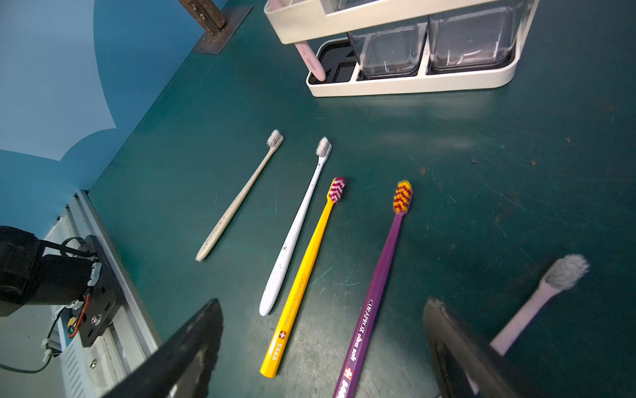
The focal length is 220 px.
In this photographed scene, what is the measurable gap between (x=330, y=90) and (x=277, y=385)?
11.89 inches

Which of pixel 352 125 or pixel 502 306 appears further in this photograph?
pixel 352 125

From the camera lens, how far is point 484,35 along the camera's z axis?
0.200 metres

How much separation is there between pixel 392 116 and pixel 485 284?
0.562 ft

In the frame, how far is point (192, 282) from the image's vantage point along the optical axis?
0.278 metres

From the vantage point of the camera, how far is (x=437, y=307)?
0.282ft

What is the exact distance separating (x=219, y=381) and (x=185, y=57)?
0.687 metres

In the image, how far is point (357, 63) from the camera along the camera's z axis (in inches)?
11.06

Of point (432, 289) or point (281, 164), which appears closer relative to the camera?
point (432, 289)

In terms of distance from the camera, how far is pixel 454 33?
8.12 inches

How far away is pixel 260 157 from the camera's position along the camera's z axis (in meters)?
0.317

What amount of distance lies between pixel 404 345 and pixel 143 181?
1.631ft

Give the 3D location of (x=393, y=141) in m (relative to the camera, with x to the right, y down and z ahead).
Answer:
(0.080, -0.045, 0.239)

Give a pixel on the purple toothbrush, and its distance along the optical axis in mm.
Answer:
(381, 275), 186 mm

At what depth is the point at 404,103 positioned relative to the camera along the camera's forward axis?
0.251 metres

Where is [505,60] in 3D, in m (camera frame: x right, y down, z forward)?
(0.174, -0.108, 0.206)

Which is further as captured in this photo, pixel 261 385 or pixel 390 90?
pixel 390 90

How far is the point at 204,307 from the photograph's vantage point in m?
0.087
